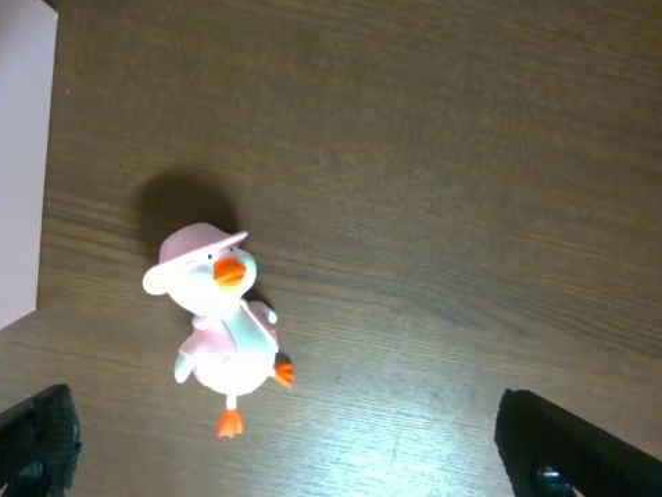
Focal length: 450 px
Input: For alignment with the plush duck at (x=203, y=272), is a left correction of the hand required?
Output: yes
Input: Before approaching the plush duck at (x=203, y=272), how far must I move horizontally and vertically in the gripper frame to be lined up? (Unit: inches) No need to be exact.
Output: left by 2 in; down by 2 in
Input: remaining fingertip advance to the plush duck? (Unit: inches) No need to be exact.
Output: 6 in
